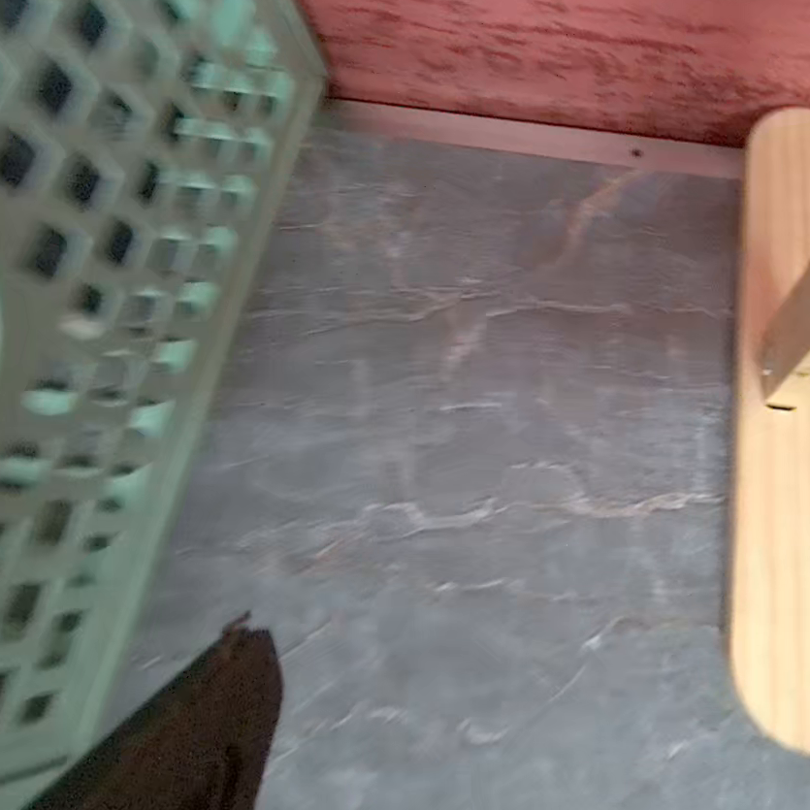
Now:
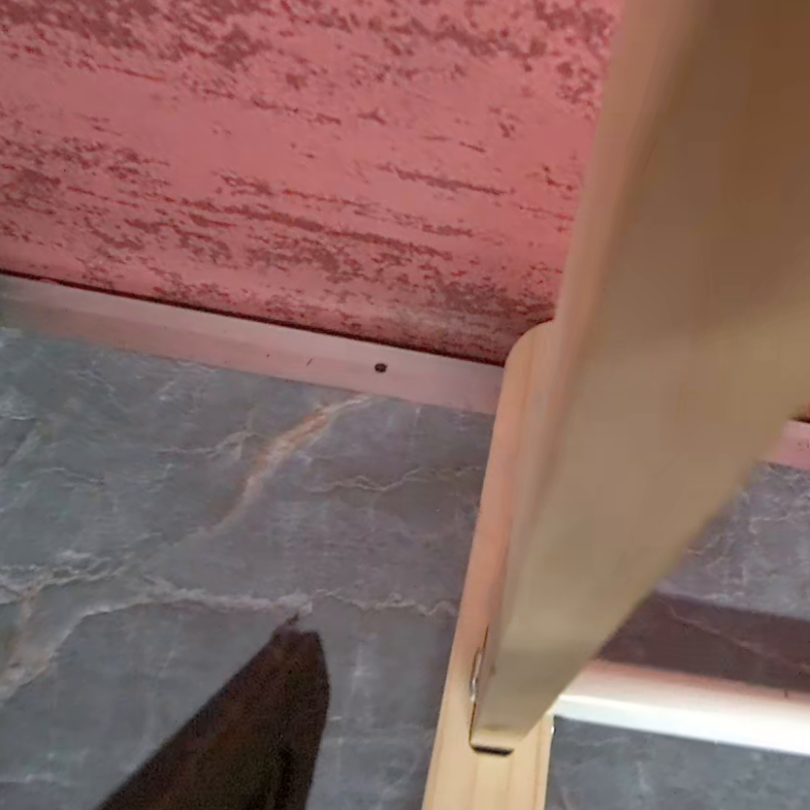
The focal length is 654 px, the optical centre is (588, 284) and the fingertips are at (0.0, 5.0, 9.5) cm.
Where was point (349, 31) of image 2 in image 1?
out of view
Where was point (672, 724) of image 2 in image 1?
out of view
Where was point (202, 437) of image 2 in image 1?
[531, 203]
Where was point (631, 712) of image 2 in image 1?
out of view
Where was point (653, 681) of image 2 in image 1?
out of view
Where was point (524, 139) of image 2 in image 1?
out of view
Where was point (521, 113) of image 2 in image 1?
out of view
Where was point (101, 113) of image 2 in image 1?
out of view
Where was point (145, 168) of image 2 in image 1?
[471, 0]
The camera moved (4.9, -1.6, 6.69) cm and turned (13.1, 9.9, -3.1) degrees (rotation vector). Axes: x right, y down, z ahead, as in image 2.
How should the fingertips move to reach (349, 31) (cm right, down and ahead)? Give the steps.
In image 1: out of view, so can't triangulate
Estimated depth ≈ 16.2 cm
Right of the camera ≈ -5.9 cm
Down from the camera ≈ -5.9 cm
From the fingertips = (right, down, depth) − fingertips = (-5.9, -5.9, 16.2) − (0.0, 5.0, 9.5) = (-5.9, -10.9, 6.7) cm
Would closing now pinch that exact spot? no
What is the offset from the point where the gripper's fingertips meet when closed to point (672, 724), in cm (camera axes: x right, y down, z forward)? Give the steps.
In image 1: out of view, so can't triangulate
Estimated depth ≈ 17.2 cm
Right of the camera ≈ 2.2 cm
Down from the camera ≈ 10.8 cm
From the fingertips = (right, down, depth) − fingertips = (2.2, 10.8, 17.2) − (0.0, 5.0, 9.5) = (2.2, 5.8, 7.7) cm
Would closing now pinch that exact spot? no
